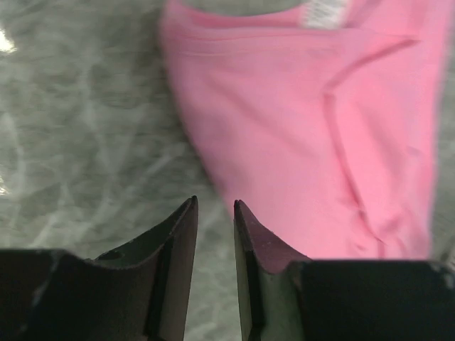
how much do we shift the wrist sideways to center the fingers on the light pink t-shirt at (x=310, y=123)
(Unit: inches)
right: 2.5
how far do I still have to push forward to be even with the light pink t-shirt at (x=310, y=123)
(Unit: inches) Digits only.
2.8
